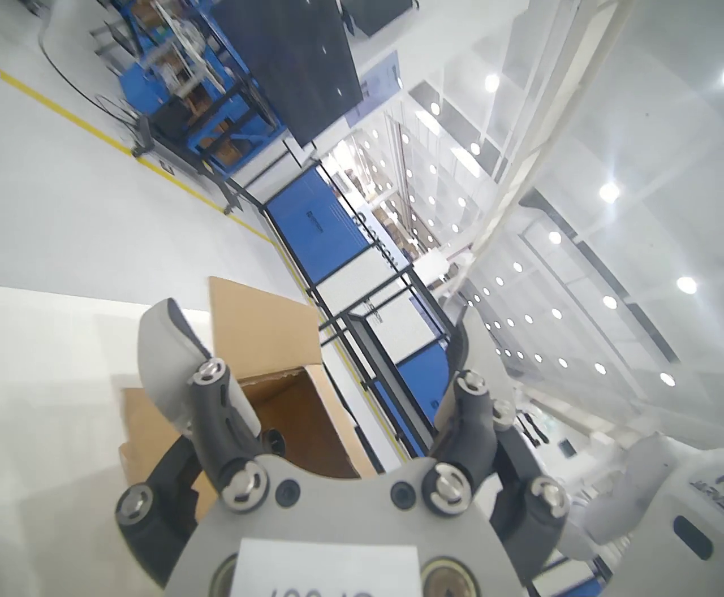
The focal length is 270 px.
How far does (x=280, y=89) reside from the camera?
80.20 inches

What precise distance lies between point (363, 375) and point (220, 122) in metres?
3.132

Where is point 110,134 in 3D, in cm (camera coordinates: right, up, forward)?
(-162.7, 116.8, 173.9)

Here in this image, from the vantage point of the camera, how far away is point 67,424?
0.267 m

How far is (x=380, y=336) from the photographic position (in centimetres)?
337.5

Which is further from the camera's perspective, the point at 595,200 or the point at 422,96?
the point at 422,96

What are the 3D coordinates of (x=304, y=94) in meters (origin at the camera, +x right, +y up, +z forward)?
(-0.341, 1.730, 2.175)

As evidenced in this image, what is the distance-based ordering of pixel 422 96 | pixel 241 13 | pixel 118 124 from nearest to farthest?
1. pixel 241 13
2. pixel 118 124
3. pixel 422 96

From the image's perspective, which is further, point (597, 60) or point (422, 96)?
point (422, 96)

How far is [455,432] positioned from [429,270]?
513.4cm

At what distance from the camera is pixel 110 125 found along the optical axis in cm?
178.8

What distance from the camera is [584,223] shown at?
4061 millimetres

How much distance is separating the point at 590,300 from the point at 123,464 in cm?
589.8

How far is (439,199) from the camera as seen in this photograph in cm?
540.8

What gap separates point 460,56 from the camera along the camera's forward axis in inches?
148.19

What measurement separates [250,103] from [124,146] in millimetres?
1124

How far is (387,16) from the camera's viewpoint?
272.8 centimetres

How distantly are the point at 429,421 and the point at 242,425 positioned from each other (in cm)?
145.3

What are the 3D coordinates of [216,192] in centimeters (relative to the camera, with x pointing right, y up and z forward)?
(-139.0, 119.3, 285.9)

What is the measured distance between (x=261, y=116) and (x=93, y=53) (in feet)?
5.183

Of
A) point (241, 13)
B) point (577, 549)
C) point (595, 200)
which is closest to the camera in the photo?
point (577, 549)

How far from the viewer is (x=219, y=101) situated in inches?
87.30

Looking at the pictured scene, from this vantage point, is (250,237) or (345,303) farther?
(345,303)
